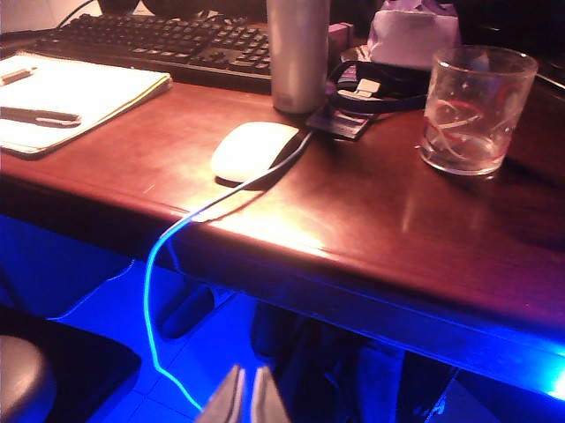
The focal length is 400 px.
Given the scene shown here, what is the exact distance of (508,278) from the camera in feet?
0.852

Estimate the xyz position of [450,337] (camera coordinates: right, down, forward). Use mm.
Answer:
(105, 82, 263)

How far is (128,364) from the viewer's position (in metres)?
0.535

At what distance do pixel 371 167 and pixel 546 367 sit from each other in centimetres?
20.3

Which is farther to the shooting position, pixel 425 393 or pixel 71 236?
pixel 425 393

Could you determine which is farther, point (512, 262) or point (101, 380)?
point (101, 380)

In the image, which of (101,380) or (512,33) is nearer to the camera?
(101,380)

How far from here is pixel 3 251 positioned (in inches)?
39.76

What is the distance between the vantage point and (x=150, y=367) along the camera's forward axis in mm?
1061

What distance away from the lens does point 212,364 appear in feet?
3.478

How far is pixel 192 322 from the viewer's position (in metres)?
1.151

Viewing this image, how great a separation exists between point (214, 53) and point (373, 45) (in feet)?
0.738

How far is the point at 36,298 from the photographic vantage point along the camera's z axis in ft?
3.748

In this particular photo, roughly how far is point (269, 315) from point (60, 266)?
0.646 m

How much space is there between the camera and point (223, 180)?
35.9 cm

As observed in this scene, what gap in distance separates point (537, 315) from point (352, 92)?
1.139 feet

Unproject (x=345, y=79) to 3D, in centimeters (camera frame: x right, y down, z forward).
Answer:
(7.4, -17.7, 53.3)
